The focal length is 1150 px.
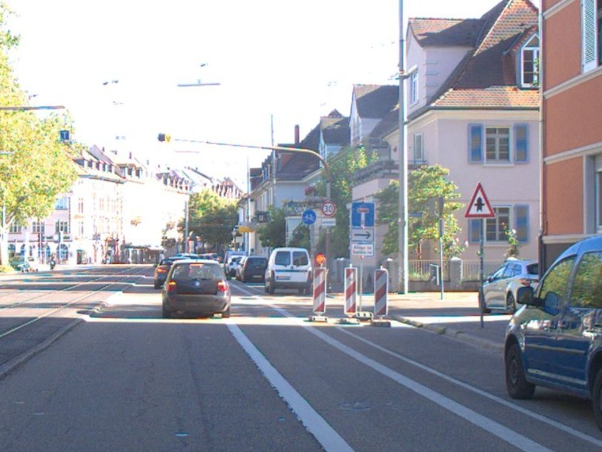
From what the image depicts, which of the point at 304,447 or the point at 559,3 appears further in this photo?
the point at 559,3

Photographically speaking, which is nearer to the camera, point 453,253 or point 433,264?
point 433,264

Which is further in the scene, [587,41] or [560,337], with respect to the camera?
[587,41]

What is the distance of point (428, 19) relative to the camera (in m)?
52.3

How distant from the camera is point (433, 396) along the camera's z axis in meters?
13.1

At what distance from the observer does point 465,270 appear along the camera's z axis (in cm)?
4703

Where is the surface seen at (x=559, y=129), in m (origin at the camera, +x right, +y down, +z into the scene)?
(5.63, -2.01, 25.73)

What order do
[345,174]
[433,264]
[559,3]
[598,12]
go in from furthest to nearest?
[345,174] > [433,264] > [559,3] > [598,12]

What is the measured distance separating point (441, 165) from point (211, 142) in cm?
952

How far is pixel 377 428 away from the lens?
10482 millimetres

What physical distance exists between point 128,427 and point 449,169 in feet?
124

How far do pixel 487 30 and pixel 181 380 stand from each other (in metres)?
37.6

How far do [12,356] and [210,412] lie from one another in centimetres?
578

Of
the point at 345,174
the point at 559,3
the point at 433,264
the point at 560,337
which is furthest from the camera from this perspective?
the point at 345,174

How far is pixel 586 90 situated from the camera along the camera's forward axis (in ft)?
78.8

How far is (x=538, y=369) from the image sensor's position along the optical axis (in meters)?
12.9

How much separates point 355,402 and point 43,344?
7.63 m

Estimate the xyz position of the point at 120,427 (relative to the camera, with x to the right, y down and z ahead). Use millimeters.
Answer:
(-1601, 1701, 10052)

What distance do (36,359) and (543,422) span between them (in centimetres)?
820

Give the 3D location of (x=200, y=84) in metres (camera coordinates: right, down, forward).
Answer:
(-3.76, -5.07, 43.08)

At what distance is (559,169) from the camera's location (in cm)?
2582

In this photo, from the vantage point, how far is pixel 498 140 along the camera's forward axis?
4752cm

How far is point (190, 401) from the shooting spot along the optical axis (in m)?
12.1
